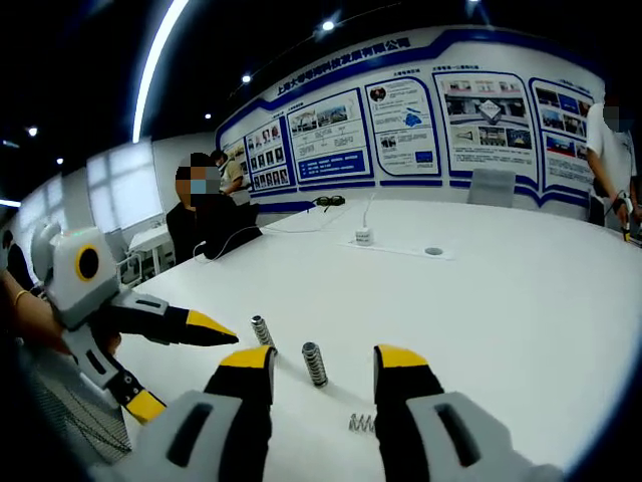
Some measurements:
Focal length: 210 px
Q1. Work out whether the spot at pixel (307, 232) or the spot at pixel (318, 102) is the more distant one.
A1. That's the spot at pixel (318, 102).

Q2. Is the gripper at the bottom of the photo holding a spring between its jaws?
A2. No, its jaws are empty.

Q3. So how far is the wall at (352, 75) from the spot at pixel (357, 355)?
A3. Looks like 2.60 m.

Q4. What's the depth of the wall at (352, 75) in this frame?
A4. Its depth is about 1.77 m.

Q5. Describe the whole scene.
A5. A gripper with yellow-tipped jaws reaches over a large white table with a few metal springs on it, and another similar gripper comes in from the left. Several people are around the room, and the far wall is covered with blue-bordered display panels showing photos and text. The ceiling is dark with bright lights, and there are bright windows on the left.

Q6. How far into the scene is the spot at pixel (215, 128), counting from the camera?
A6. About 3.77 m from the camera.

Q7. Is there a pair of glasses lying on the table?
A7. Yes, a pair of dark glasses is near the far edge of the table.

